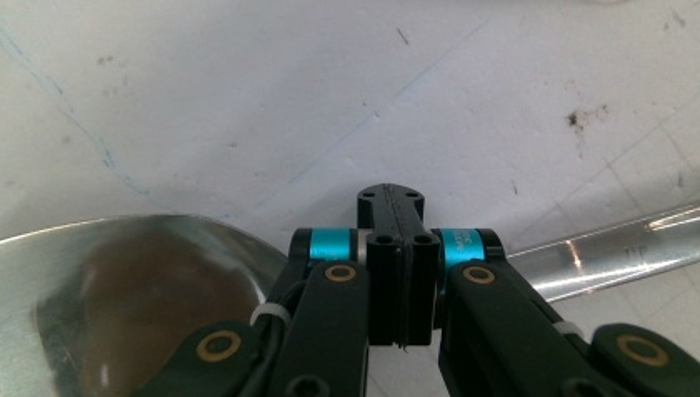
Comparing the point at (497, 291) with the bowl at (124, 291), the object at greater depth is the bowl at (124, 291).
Looking at the point at (260, 109) and the point at (454, 367), what sits nearer the lens is the point at (454, 367).
Along the camera's viewing axis, the point at (284, 292) is 69 mm out.
The segment joining the point at (497, 291) and the bowl at (124, 291) has a length of 92 mm.
The distance from the point at (284, 292) to the point at (260, 109) is 62 mm.
The distance between the lens and the point at (362, 39) is 108 mm.
The point at (669, 266) sits 112 mm from the camera.
From the lens, the point at (110, 241) is about 95 mm away.
